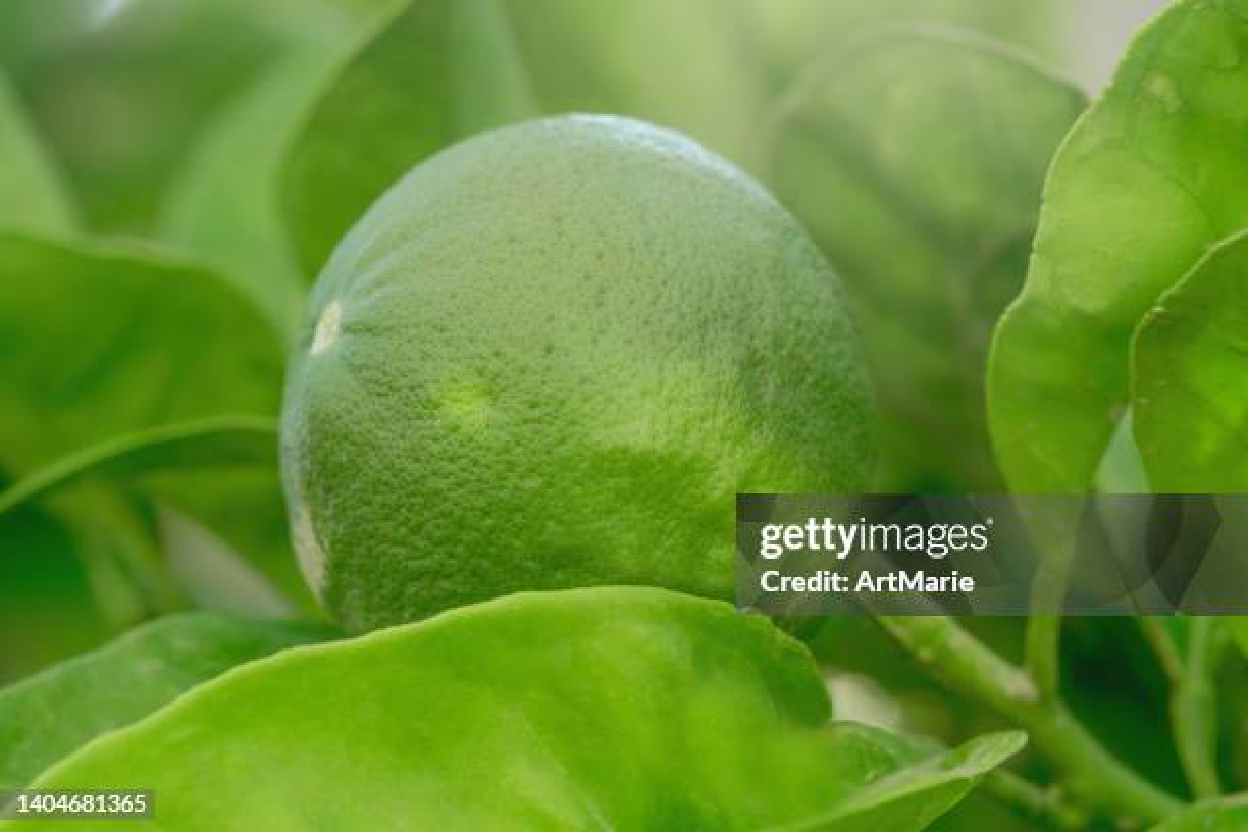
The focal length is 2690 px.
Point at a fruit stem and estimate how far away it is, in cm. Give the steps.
Location: (1032, 714)
Opposite edges: (881, 616), (1163, 816)
Size in the image = sqrt((1163 - 881)^2 + (816 - 616)^2) = 346 px
Actual size: about 3.5 cm
Distance from the camera = focal length * actual size / size in the image = 2690 * 3.5 / 346 = 27.2 cm
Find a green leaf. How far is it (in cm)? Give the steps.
Location: (922, 221)
Opposite edges: (914, 29), (934, 486)
Size in the image = sqrt((934 - 914)^2 + (486 - 29)^2) = 457 px
Actual size: about 5.2 cm
Distance from the camera = focal length * actual size / size in the image = 2690 * 5.2 / 457 = 30.6 cm
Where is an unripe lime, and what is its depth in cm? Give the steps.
Location: (563, 374)
Opposite edges: (286, 476), (833, 276)
Size in the image = sqrt((833 - 286)^2 + (476 - 276)^2) = 582 px
Actual size: about 5.5 cm
Distance from the camera = focal length * actual size / size in the image = 2690 * 5.5 / 582 = 25.4 cm
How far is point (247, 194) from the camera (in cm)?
38.1
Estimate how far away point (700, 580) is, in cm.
25.2
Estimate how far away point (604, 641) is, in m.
0.237
